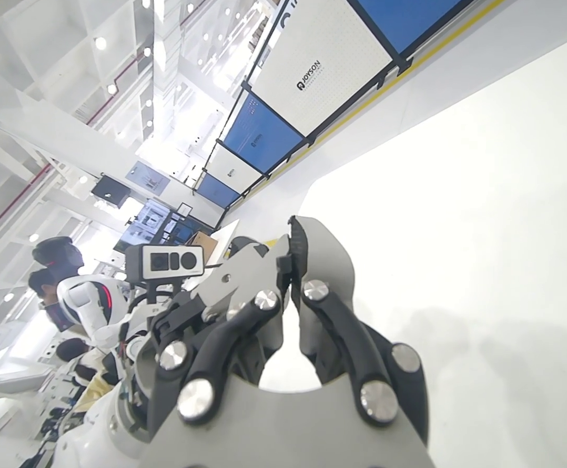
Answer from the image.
distance camera to pixel column 520, row 279 (meters):
0.186
estimated depth of pixel column 408, row 253 (meters):
0.298
pixel column 149, row 10 distance from pixel column 167, row 200 (meters):
3.035
further back: pixel column 484, row 190 or pixel column 280, row 160:
pixel column 280, row 160
depth at pixel column 149, row 10 (meters):
4.041
pixel column 167, row 200 depth from viewpoint (meters):
4.399
pixel column 556, row 54 distance from viewpoint (meters):
0.243
